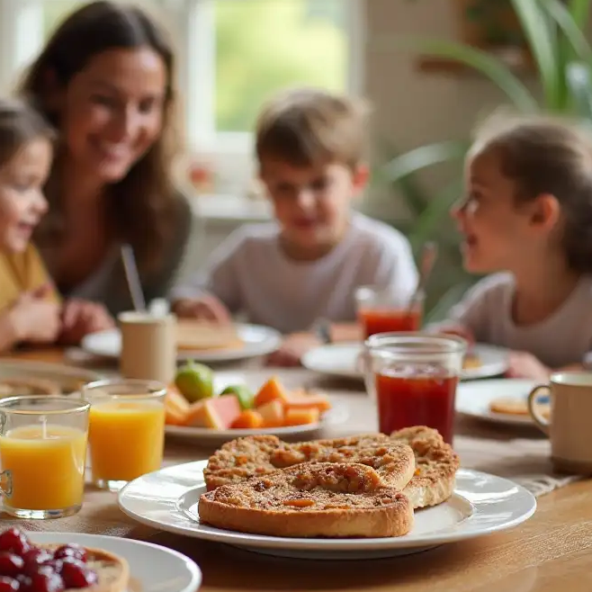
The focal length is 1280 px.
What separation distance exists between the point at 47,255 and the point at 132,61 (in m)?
0.49

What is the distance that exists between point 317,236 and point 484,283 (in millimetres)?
487

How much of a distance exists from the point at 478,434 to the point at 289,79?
10.2 feet

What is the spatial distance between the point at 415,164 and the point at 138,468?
242cm

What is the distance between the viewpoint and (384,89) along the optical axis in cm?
402

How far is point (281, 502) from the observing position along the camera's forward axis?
1119 millimetres

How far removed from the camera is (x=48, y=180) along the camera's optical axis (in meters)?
2.92

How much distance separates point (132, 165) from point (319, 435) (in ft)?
5.03

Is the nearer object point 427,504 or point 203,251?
point 427,504

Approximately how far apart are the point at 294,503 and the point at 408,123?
2.99 metres

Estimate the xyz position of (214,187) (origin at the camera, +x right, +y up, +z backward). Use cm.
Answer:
(-30, 40, -470)

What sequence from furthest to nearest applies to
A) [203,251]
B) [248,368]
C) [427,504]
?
[203,251], [248,368], [427,504]

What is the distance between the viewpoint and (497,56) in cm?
374

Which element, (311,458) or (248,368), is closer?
(311,458)

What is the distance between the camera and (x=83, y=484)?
127 centimetres

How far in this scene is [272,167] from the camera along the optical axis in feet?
9.08

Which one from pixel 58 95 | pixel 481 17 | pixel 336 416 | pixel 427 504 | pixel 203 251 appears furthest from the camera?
pixel 203 251

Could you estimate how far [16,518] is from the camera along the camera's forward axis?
4.08 ft

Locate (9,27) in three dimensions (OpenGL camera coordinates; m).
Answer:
(-1.17, 1.09, -5.12)

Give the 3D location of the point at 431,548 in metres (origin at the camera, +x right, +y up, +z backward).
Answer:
(0.12, -0.23, -1.16)

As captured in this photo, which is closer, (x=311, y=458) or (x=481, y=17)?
(x=311, y=458)

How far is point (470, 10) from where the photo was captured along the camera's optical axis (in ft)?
12.0

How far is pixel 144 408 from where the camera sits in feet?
4.48
